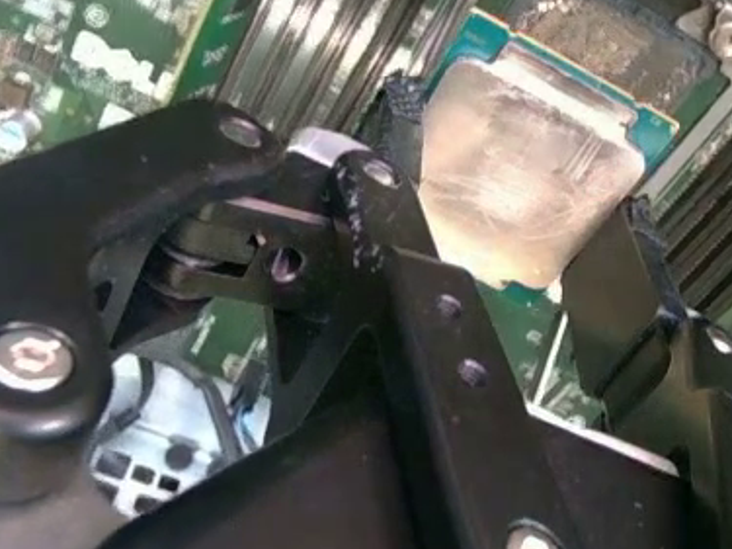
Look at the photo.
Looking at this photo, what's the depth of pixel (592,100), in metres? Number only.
0.134
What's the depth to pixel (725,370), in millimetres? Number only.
108
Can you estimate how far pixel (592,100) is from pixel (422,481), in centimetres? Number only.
8.9
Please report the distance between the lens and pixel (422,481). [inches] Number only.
2.7
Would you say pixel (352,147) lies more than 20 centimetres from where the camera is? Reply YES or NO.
NO
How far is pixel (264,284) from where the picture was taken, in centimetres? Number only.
10.7
